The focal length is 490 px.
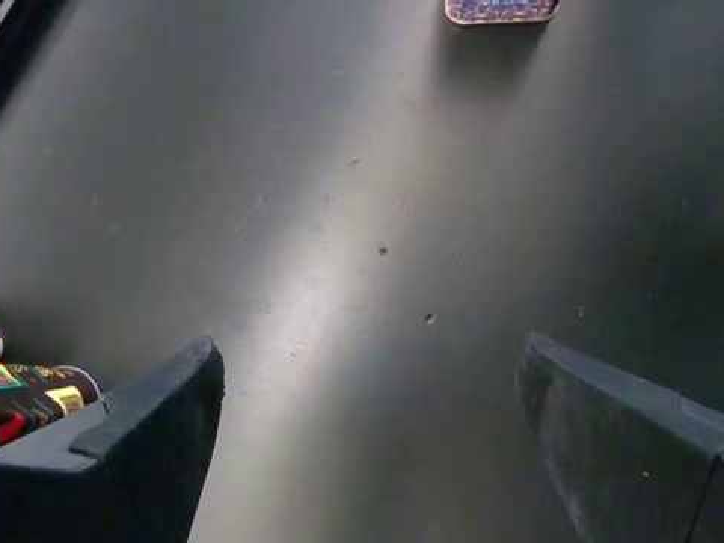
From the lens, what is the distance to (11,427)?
0.626 ft

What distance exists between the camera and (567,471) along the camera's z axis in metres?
0.090

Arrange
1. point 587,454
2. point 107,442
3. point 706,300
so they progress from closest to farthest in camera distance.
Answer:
point 107,442
point 587,454
point 706,300

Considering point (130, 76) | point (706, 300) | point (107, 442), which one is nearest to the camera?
point (107, 442)

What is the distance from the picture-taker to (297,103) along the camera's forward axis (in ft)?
0.989

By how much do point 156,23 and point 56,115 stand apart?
90 millimetres

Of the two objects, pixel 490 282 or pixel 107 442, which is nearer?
pixel 107 442

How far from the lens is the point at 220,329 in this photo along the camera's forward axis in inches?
10.73

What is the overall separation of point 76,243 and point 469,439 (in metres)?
0.255

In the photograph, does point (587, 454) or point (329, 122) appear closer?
point (587, 454)

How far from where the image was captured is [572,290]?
0.895 ft

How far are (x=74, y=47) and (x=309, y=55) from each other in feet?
0.531

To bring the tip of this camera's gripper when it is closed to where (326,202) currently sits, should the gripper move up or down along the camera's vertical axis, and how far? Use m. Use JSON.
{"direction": "up", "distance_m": 0.060}

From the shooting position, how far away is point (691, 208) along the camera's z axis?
0.281 metres

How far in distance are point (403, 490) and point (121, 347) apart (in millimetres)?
176

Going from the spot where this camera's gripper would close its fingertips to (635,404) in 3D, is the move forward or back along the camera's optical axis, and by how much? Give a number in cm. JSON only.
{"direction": "back", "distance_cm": 3.5}

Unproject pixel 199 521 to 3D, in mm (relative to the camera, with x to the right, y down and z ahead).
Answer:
(-86, 133, 251)

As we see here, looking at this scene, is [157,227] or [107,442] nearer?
[107,442]

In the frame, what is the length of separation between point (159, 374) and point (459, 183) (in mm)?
236

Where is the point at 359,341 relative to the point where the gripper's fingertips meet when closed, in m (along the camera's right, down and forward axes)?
(-0.003, 0.018, 0.159)

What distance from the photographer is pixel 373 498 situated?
252 mm

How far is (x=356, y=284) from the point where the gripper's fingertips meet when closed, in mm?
167

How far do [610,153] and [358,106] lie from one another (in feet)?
0.485

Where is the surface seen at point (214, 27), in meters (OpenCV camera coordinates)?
(-0.097, -0.161, 0.315)

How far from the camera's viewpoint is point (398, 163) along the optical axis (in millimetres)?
291

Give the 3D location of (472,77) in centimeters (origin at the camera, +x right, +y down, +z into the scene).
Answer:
(6.6, -11.7, 30.2)

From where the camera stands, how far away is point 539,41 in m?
0.306
